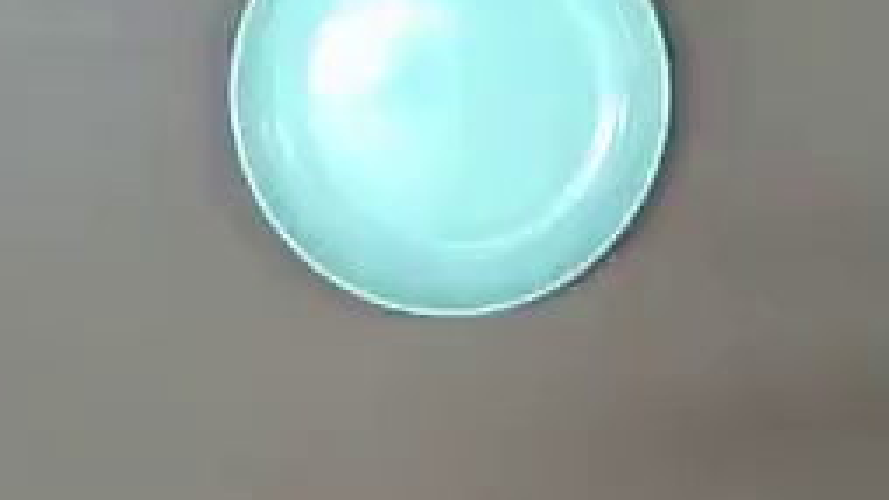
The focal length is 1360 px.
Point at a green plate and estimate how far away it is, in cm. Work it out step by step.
Location: (449, 82)
Edges: (232, 92), (670, 92)
Size in the image = 670 - 232 = 438 px
Physical size: about 19.9 cm
Distance = focal length * physical size / size in the image = 1360 * 19.9 / 438 = 61.8 cm
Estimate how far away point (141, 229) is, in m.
0.65
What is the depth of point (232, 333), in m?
0.66
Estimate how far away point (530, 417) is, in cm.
66.8
